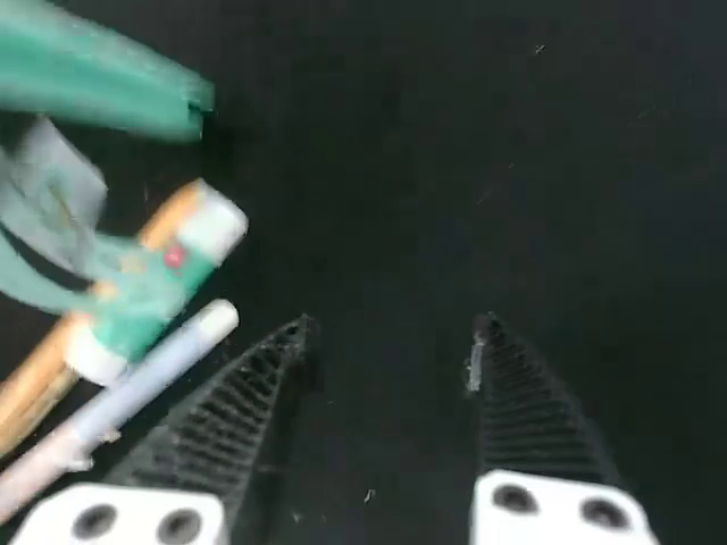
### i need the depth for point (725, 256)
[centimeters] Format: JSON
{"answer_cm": 21.6}

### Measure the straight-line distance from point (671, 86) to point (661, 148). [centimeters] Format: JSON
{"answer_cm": 3.1}

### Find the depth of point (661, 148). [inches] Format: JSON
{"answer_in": 8.9}

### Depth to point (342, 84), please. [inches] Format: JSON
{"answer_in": 9.1}

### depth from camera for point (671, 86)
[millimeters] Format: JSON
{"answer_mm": 233}

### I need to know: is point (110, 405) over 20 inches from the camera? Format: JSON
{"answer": false}

